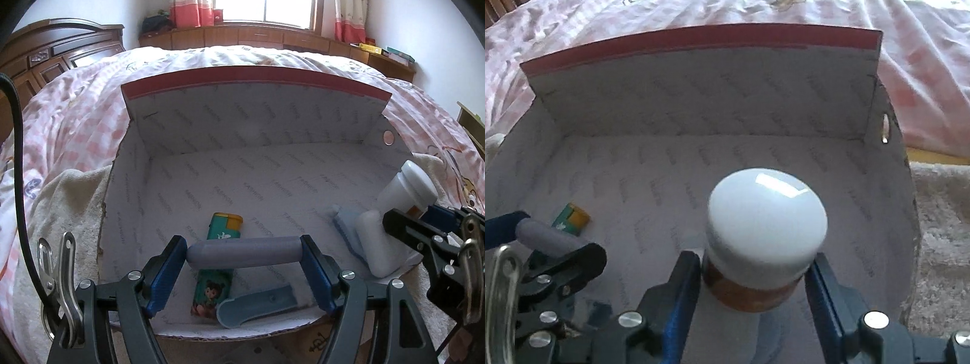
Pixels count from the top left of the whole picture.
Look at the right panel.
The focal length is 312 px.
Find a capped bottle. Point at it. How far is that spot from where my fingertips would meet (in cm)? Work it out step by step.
Where the fingertips would meet: pixel (753, 265), depth ≈ 12.9 cm
Capped bottle: pixel (764, 234), depth ≈ 9.1 cm
Ahead = object depth - fingertip depth = 9.1 - 12.9 = -3.8 cm
Right of the fingertips ≈ 0.3 cm
Down from the fingertips ≈ -2.0 cm
Total distance = √(ahead² + right² + down²) = √((-3.8)² + 0.3² + (-2.0)²) = 4.3 cm
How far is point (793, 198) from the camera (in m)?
0.099
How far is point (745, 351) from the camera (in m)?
0.118
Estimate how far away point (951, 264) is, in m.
0.149
